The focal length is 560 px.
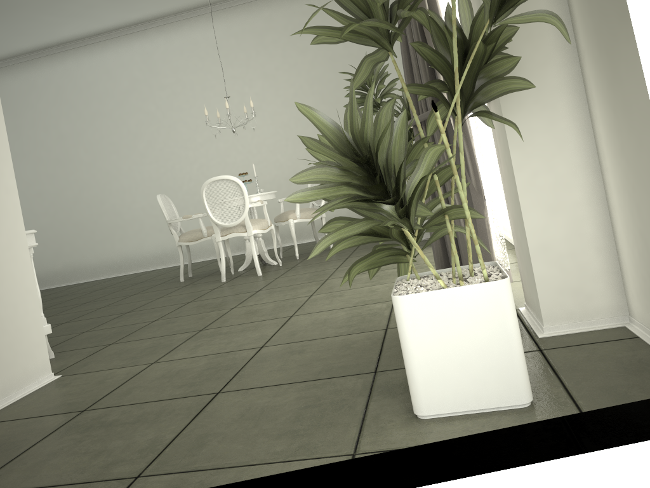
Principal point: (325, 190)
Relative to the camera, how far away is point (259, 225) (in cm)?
581

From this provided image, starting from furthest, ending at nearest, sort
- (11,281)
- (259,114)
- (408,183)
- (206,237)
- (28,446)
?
(259,114) > (206,237) > (11,281) > (28,446) > (408,183)

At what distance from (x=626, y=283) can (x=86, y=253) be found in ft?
29.9

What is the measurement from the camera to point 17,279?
281 cm

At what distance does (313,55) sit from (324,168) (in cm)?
743

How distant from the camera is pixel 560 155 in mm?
2076

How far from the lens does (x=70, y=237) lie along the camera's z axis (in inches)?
376

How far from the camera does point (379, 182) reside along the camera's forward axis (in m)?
1.51

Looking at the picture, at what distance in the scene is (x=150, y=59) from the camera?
9.20 m

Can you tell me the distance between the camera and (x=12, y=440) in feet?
6.81

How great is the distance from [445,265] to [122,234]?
7802 mm

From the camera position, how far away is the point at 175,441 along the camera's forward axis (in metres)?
1.76

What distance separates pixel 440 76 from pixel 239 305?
2.41 m

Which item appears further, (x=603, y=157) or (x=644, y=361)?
(x=603, y=157)

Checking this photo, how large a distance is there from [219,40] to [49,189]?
3899 millimetres

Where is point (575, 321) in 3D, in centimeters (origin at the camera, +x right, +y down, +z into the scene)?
(93, 48, 208)

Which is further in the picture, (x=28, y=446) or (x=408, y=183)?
(x=28, y=446)

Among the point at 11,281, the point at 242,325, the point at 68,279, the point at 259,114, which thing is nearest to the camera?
the point at 11,281

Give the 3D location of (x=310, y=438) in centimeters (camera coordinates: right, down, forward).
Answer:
(-4, 70, 159)

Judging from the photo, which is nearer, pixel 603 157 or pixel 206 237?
pixel 603 157

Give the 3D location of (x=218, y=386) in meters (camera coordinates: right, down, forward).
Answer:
(-0.42, 0.78, 2.24)

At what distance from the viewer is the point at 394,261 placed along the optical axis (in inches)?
73.5

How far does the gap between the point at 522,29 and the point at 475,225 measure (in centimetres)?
84
